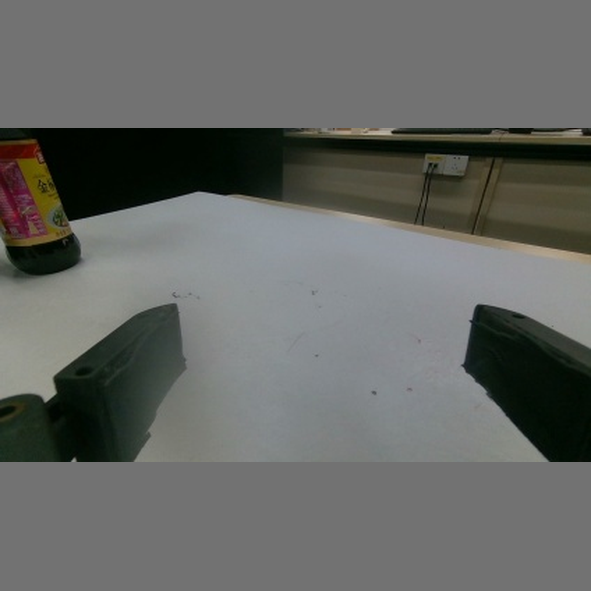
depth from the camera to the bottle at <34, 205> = 30.5 cm
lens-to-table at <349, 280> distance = 30.7 cm
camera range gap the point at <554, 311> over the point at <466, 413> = 8.6 cm
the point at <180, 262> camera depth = 35.3 cm
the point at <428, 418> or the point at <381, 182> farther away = the point at <381, 182>
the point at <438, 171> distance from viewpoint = 129.6 cm
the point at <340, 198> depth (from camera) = 164.1 cm
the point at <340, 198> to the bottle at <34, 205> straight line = 149.5 cm
